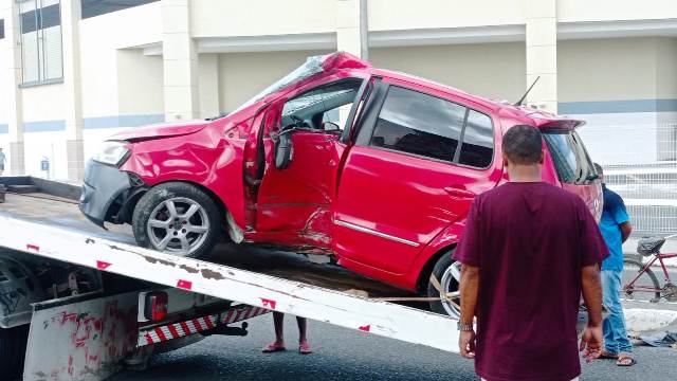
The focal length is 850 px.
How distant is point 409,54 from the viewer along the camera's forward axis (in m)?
25.0

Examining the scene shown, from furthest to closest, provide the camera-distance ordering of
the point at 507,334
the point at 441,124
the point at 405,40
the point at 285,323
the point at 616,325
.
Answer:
the point at 405,40 > the point at 285,323 > the point at 616,325 > the point at 441,124 > the point at 507,334

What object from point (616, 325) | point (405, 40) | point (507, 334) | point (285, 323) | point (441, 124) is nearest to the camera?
point (507, 334)

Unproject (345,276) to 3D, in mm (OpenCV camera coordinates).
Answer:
(51, 642, 6352)

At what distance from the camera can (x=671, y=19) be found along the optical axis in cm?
2164

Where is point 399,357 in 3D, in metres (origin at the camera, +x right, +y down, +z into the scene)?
(0.54, 1.48, 7.59)

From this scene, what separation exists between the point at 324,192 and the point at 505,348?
8.52 feet

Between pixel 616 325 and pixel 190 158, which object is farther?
pixel 616 325

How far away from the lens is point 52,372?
5508mm

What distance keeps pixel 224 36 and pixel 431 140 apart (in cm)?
1902

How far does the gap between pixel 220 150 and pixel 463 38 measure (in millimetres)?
17986

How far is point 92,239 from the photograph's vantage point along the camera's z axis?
529cm

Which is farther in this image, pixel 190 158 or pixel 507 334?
pixel 190 158

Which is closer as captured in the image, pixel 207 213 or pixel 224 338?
pixel 207 213

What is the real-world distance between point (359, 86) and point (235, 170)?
3.47 feet

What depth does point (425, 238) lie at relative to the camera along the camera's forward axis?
17.9 ft

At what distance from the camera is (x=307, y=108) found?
637 cm

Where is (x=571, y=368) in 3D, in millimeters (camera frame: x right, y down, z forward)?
(975, 745, 3564)

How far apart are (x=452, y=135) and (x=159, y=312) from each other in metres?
2.32

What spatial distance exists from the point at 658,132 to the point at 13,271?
13.5 m

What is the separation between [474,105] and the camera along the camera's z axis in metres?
5.63

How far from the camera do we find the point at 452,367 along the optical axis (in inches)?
281

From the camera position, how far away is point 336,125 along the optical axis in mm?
6680
